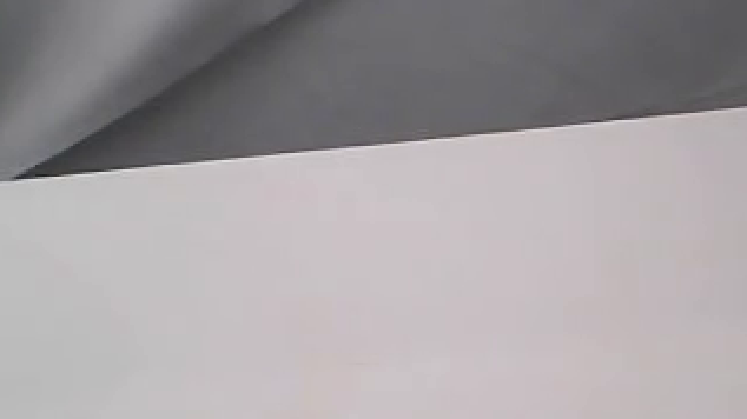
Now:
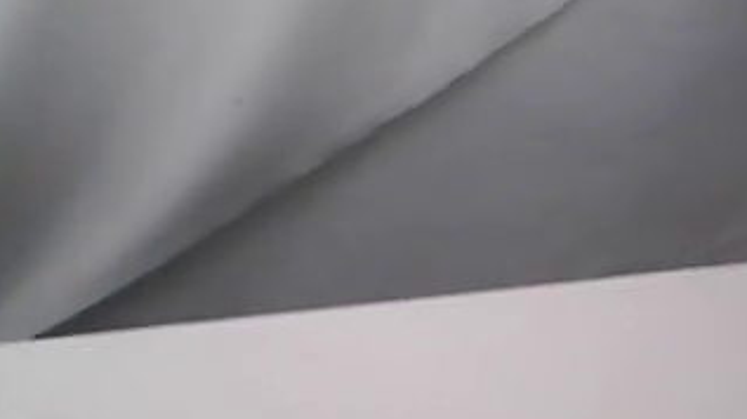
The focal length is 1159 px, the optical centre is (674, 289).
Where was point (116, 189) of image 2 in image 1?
[86, 26]
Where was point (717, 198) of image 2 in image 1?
[707, 44]
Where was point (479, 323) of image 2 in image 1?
[462, 164]
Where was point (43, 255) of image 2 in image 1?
[15, 95]
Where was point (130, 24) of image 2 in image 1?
out of view
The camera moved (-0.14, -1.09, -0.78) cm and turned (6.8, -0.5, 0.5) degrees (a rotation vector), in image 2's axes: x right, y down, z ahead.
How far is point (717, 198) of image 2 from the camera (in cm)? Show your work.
Match in image 1: (707, 44)
Lens distortion: small
Without the rotation = (707, 44) rotated by (-6.8, 0.5, -0.5) degrees = (715, 184)
Shift in y = 184 - 198 = -14 px
Pixels from centre = 184 - 289 = -105 px
Depth = (focal length * move down - pixels from centre * move ahead) / shift = (1159 * (-1.09) - (-105) * (-0.78)) / (-14) = (-1263.31 - 81.9) / (-14) = -1345.21 / (-14) = 96.1 cm
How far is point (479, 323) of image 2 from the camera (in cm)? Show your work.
Match in image 1: (462, 164)
Lens distortion: small
Without the rotation = (462, 164) rotated by (-6.8, 0.5, -0.5) degrees = (473, 304)
Shift in y = 304 - 323 = -19 px
Pixels from centre = 304 - 289 = 15 px
Depth = (focal length * move down - pixels from centre * move ahead) / shift = (1159 * (-1.09) - 15 * (-0.78)) / (-19) = (-1263.31 - (-11.7)) / (-19) = -1251.61 / (-19) = 65.9 cm
